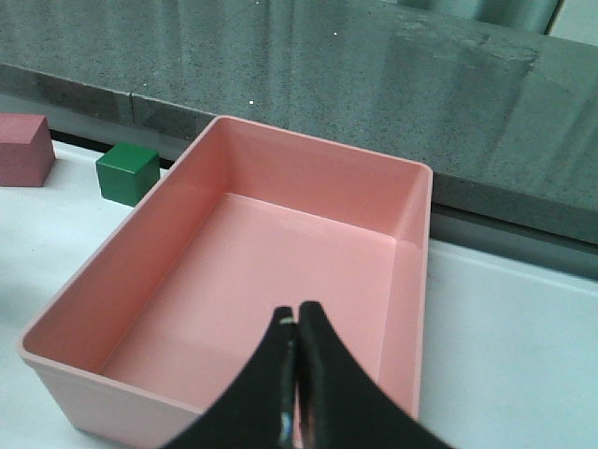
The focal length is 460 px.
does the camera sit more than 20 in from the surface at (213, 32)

Yes

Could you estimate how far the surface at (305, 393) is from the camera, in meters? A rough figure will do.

0.09 m

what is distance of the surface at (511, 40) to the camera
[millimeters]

896 mm

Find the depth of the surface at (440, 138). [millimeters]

551 mm

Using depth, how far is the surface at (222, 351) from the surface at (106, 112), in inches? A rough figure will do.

13 in

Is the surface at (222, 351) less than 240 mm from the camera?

No

